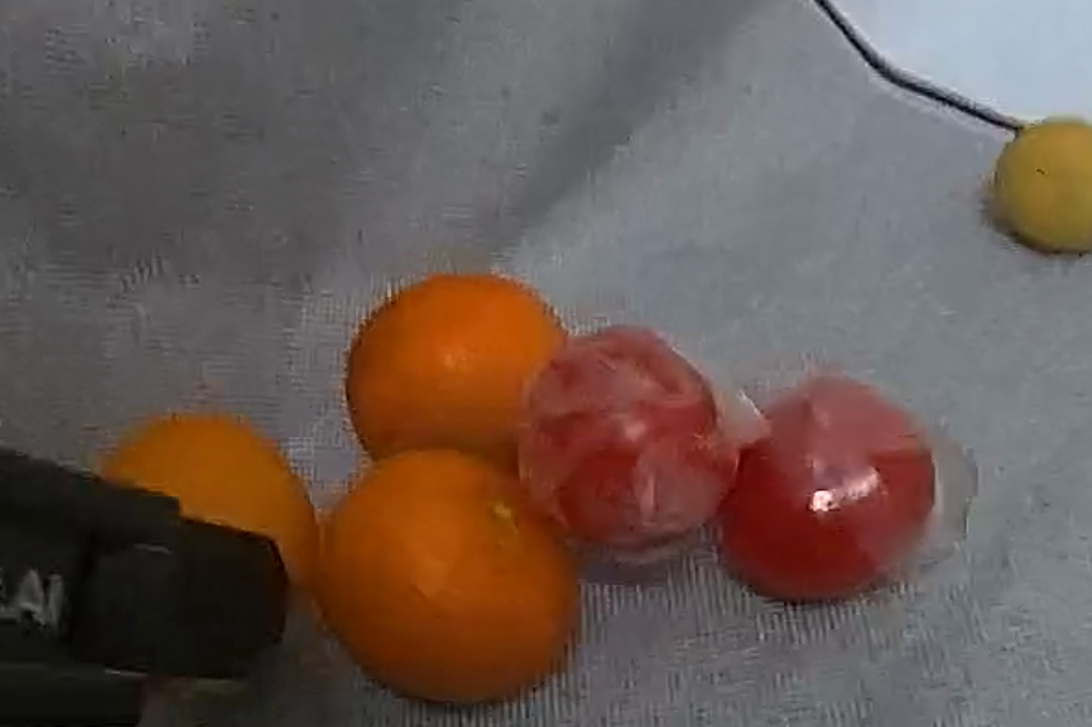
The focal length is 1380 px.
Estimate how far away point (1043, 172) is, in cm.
24.4
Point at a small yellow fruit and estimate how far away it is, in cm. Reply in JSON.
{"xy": [1059, 181], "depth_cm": 24.3}
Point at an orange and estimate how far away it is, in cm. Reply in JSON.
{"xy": [445, 580], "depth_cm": 18.3}
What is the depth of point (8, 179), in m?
0.182
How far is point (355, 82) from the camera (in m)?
0.222
